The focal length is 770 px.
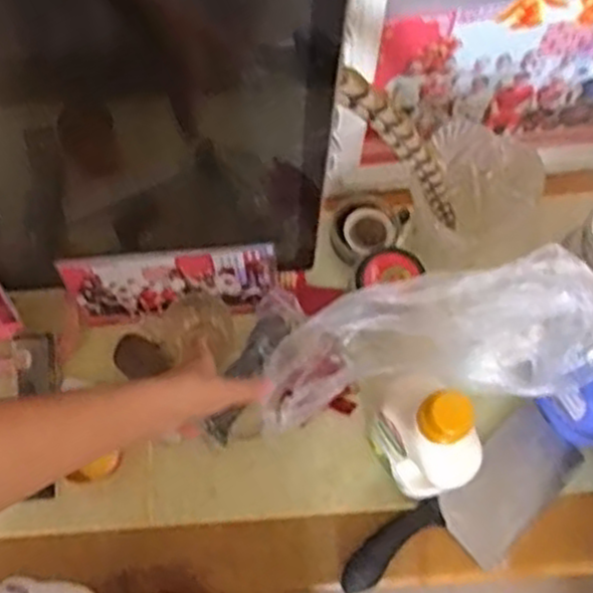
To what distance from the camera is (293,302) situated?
856 mm

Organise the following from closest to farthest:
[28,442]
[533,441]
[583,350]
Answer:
[28,442]
[583,350]
[533,441]

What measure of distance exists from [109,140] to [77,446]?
1.723 feet

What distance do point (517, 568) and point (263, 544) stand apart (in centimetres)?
26.1

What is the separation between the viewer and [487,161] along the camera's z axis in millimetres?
734

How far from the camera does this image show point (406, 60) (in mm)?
722

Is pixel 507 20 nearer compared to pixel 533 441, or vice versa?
pixel 507 20

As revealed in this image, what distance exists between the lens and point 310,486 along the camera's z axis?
0.825 meters

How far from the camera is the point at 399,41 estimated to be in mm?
699

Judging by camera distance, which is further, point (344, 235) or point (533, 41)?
point (344, 235)

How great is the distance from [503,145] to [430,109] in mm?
111

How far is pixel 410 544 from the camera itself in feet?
2.643

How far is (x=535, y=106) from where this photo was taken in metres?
0.820

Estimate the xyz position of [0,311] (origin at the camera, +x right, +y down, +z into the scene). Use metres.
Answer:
(-0.318, 0.016, 0.819)

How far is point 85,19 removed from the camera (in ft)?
3.171

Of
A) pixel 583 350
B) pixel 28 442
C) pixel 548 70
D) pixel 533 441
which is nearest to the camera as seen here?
pixel 28 442

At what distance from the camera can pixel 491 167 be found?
0.745m

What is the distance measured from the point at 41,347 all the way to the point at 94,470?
183 millimetres

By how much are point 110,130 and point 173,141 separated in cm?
7.8

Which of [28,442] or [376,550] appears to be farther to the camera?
[376,550]

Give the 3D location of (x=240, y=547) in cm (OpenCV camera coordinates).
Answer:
(-5.8, 25.7, 80.4)

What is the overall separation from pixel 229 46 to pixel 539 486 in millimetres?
659

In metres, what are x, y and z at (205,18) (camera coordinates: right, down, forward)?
(-0.117, -0.357, 0.972)
